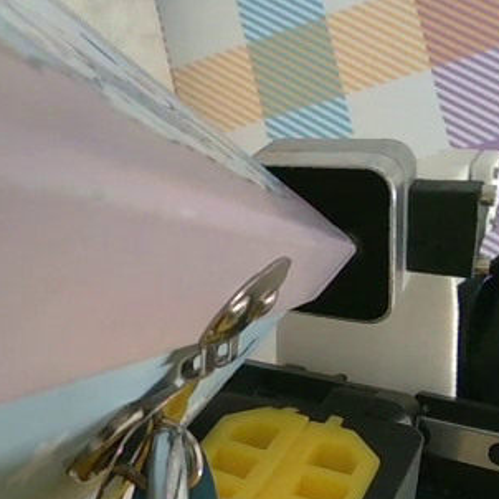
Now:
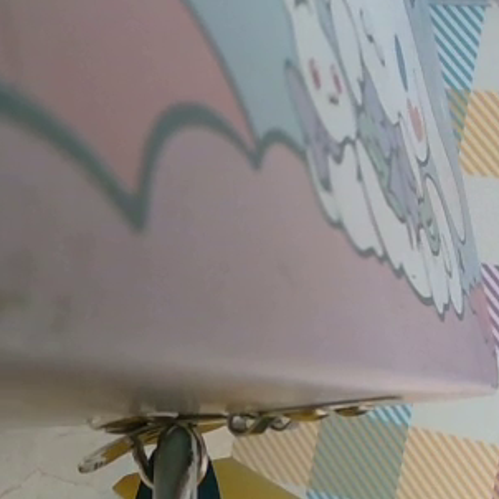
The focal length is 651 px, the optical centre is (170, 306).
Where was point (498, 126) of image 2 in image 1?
[363, 37]
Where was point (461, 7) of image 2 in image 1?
out of view
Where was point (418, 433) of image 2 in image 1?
hidden
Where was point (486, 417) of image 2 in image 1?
hidden
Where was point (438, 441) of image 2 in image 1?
hidden
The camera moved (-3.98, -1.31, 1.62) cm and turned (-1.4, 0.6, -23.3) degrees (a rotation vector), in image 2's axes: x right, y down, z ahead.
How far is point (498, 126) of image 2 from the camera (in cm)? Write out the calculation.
In image 1: (363, 37)
Lens distortion: small
Corrected for the turn = (363, 37) rotated by (1.4, -0.6, 23.3) degrees = (452, 118)
Parallax in x = 452 - 498 = -46 px
Pixels from centre = 452 - 170 = 282 px
Depth = (focal length × move right - pixels from centre × move ahead) / parallax = (651 × (-3.98) - 282 × 1.62) / (-46) = (-2590.98 - 456.84) / (-46) = -3047.82 / (-46) = 66.3 cm
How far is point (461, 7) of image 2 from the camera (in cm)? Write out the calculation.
In image 1: out of view, so can't triangulate
Estimated depth ≈ 67.0 cm
